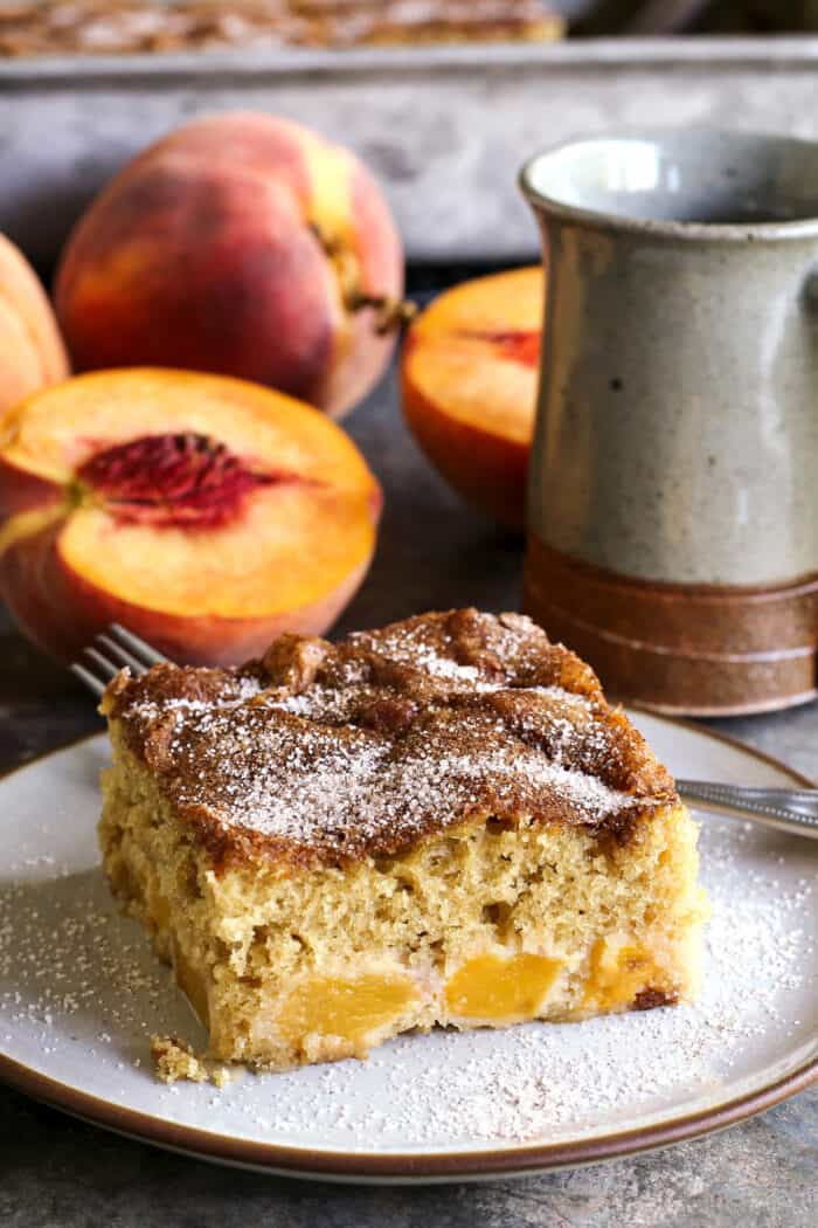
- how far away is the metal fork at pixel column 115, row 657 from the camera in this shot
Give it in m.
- 0.439 m
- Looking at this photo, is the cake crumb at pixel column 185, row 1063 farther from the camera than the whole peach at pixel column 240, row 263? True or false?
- False
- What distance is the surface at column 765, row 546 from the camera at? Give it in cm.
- 44.8 cm
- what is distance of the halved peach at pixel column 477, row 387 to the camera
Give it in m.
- 0.518 m
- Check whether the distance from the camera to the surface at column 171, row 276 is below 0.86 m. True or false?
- True
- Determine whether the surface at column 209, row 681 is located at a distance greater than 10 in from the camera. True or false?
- True
